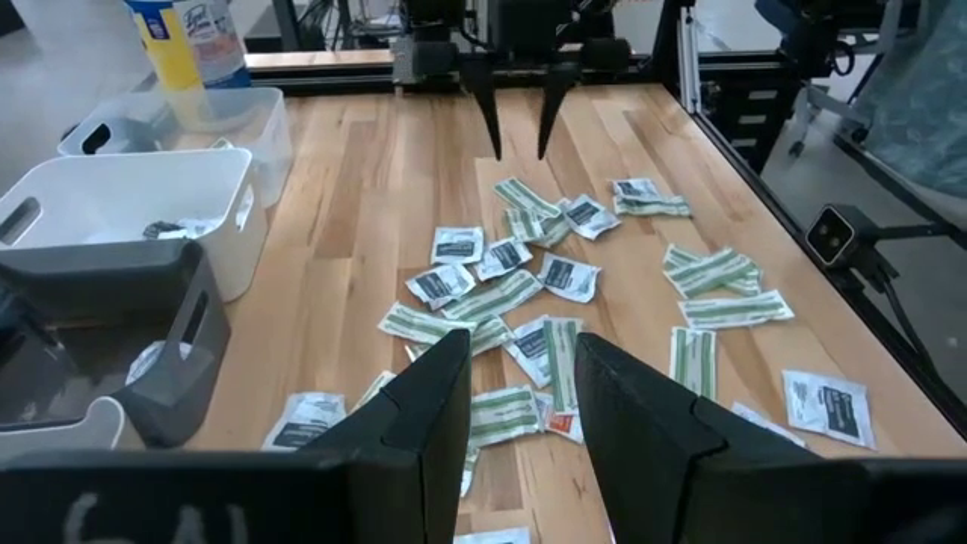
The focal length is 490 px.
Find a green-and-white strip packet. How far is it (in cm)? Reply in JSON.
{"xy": [692, 342], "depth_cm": 40.0}
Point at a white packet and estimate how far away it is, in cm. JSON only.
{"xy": [827, 408], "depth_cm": 35.4}
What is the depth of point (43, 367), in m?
0.38
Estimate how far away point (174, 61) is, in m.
0.58
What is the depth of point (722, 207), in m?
0.54
